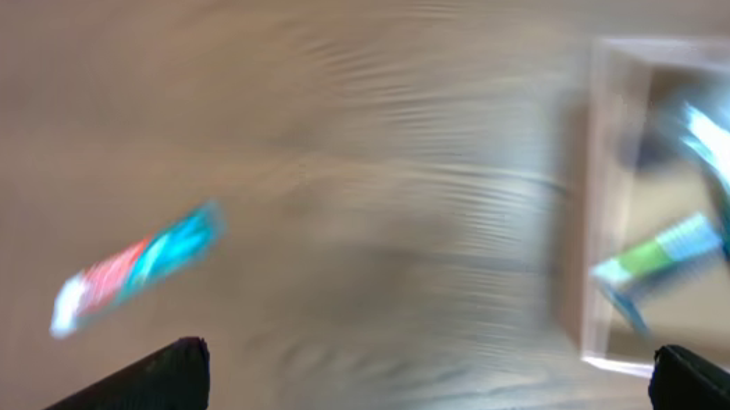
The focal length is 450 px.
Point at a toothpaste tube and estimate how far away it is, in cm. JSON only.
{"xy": [118, 277], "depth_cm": 39.1}
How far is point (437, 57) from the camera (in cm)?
37.7
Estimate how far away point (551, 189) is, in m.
0.366
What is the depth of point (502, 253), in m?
0.367
